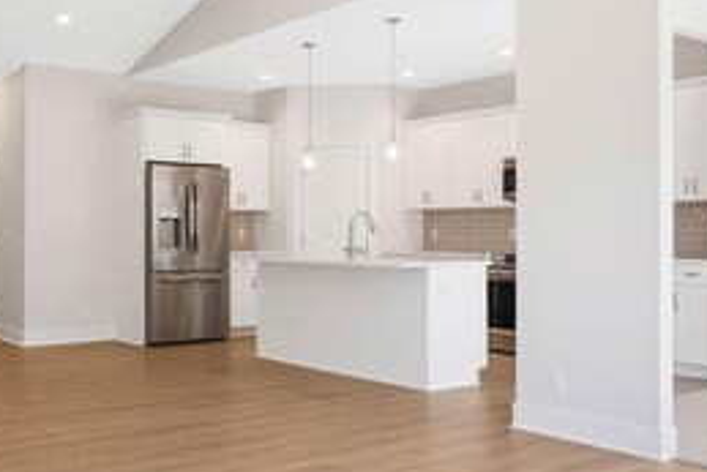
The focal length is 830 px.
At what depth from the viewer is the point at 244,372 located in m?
6.83

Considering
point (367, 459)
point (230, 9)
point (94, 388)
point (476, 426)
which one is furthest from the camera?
point (230, 9)

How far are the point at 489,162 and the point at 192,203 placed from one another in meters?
3.14

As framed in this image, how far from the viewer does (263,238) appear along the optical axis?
9.95 meters

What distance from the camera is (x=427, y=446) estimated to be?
179 inches

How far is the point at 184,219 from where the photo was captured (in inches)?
338

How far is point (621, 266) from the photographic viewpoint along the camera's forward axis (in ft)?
14.9

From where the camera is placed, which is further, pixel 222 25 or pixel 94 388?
pixel 222 25

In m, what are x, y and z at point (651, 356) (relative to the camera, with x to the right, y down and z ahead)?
(1.50, 0.61, 4.44)

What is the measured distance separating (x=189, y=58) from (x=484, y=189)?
333 cm

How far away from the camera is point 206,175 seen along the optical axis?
873cm

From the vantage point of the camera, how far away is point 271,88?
9.74 metres

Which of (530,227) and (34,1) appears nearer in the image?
(530,227)

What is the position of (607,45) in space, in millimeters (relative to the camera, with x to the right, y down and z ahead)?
(1338, -1031, 4604)

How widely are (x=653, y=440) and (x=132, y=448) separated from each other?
2.71 m

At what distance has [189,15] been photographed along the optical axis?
25.8 feet

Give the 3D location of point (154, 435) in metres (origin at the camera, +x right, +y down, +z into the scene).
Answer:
(-1.16, 1.14, 4.67)

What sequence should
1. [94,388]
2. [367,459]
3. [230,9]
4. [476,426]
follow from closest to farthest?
[367,459], [476,426], [94,388], [230,9]

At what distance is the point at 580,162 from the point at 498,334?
380cm

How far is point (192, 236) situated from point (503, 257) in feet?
10.6

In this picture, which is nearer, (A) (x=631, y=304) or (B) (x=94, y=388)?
(A) (x=631, y=304)

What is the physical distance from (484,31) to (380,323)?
8.70ft

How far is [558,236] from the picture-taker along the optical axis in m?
4.83
